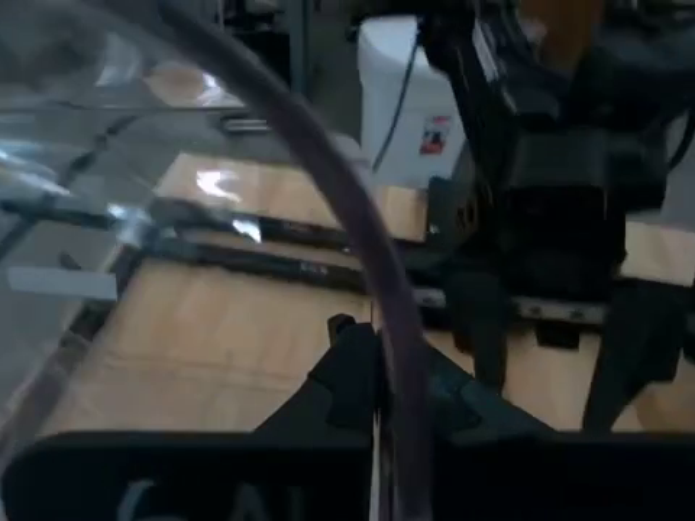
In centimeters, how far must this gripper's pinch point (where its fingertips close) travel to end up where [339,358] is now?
3.0

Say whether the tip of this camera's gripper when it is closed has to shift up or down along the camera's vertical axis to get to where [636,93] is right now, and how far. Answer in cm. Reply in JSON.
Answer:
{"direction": "up", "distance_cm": 9.1}

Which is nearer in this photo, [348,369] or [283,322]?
[348,369]

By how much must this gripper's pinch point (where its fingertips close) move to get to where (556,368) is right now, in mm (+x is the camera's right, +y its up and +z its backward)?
(188, -81, -331)

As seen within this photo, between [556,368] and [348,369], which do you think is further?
[556,368]

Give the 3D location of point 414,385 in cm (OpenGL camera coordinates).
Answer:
(1.0, -1.9, -7.2)

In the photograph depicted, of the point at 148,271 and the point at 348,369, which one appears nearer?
the point at 348,369

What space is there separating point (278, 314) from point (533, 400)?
0.820 ft

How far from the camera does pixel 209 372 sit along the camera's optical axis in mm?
422

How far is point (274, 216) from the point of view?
0.542m

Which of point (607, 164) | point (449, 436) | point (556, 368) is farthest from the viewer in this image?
point (556, 368)

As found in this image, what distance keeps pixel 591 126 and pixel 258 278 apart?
360 millimetres

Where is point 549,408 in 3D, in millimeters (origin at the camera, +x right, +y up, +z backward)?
(179, -132, -415)

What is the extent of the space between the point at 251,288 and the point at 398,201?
0.208 metres

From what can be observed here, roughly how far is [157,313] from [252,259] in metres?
0.110

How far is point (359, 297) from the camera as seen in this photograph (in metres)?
0.482

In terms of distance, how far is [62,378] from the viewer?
0.406 meters

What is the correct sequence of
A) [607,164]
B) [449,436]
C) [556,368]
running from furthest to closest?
[556,368] > [607,164] > [449,436]

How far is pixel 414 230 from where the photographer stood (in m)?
0.539

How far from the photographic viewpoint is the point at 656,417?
1.277 feet

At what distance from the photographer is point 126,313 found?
1.508 feet

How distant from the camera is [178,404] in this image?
399 mm

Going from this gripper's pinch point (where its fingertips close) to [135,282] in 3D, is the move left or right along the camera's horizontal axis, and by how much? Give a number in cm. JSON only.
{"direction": "left", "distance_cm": 23.0}

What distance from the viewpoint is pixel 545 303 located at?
0.769ft

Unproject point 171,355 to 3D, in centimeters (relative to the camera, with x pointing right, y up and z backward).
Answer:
(-16.4, -8.8, -43.2)

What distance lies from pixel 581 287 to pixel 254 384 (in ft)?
0.945

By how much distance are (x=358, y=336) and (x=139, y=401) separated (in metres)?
0.371
